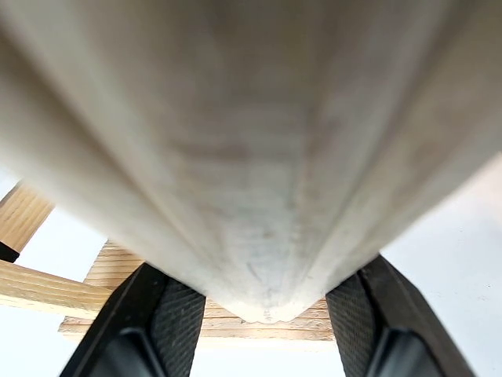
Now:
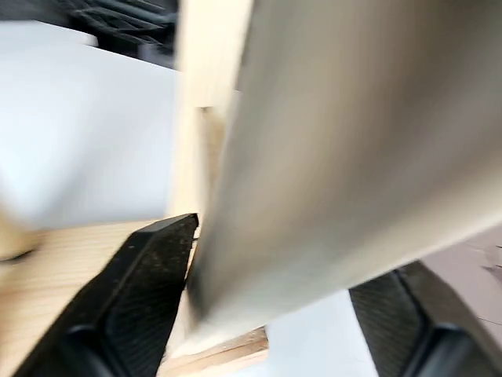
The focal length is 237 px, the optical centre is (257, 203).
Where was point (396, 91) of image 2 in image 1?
out of view
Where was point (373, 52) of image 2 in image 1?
out of view
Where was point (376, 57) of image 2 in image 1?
out of view
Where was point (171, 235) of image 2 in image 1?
on the gripper
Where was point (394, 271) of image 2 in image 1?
on the gripper
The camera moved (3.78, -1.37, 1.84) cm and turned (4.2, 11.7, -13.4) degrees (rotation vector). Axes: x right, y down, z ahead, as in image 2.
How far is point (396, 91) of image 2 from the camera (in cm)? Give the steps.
Same point in image 1: out of view, so can't triangulate
Depth ≈ 3.7 cm
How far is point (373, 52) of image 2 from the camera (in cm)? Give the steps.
Same point in image 1: out of view, so can't triangulate
Depth ≈ 3.6 cm
